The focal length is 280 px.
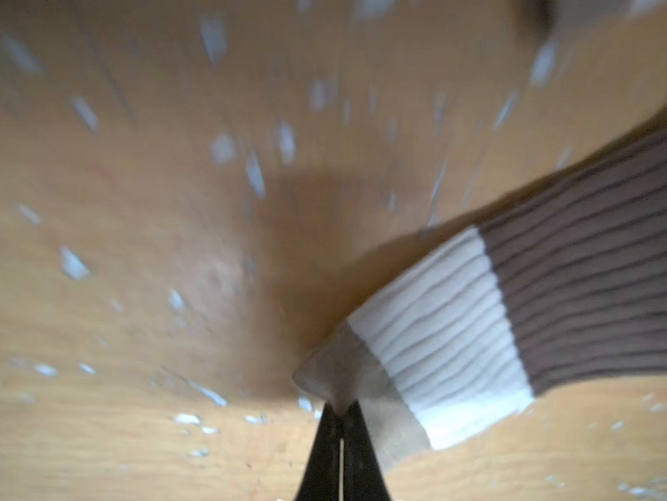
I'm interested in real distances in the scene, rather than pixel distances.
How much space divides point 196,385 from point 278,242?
5.8cm

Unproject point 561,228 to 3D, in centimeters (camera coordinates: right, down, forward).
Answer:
(6.6, -0.6, 8.2)

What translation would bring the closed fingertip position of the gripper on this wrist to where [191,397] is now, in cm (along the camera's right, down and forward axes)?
(-5.0, -0.2, 0.4)

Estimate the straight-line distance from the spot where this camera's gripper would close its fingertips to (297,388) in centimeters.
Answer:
1.5

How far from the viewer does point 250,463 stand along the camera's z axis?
0.114m

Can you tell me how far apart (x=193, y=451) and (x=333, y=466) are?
7.4 centimetres

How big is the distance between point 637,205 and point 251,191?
0.106 metres

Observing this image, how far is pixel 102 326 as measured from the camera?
0.086 metres

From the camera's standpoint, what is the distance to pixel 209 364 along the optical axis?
0.311 feet

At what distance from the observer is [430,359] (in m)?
0.090

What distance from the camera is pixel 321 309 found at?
91 millimetres

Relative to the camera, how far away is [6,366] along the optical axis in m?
0.088

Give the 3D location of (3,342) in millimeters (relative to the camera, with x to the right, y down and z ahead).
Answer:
(-101, 26, 85)

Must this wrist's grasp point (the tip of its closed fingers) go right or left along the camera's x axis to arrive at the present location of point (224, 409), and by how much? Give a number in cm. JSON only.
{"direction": "left", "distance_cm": 3.9}

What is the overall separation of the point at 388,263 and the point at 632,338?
73 mm

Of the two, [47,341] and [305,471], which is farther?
[47,341]

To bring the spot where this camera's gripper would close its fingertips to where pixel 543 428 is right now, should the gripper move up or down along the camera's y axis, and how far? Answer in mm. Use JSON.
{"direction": "down", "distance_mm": 22}

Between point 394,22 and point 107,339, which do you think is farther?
point 107,339

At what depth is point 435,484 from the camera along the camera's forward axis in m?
0.130

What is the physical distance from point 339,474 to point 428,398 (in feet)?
0.136

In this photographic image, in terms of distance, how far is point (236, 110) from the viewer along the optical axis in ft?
0.226

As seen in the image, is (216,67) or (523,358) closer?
(216,67)

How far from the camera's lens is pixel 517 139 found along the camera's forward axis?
77mm

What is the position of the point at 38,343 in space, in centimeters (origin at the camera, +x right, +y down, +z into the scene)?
(-9.2, 2.7, 8.6)

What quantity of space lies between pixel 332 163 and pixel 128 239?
0.197ft
